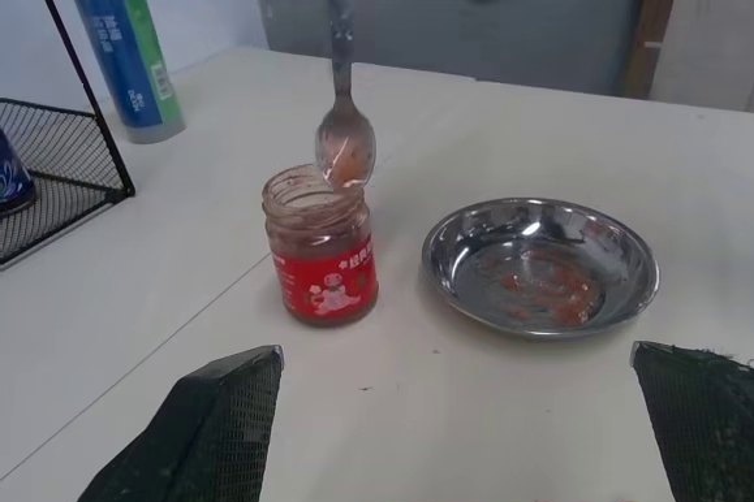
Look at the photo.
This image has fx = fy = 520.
Operator: Okay, and how long is the jam jar at [317, 224]?
Robot: approx. 9.1 cm
Operator: The jam jar at [317, 224] — how wide is it in reality?
Robot: approx. 5.4 cm
Operator: What's the distance to the jam jar at [317, 224] from the camera position?
Robot: approx. 26.1 cm
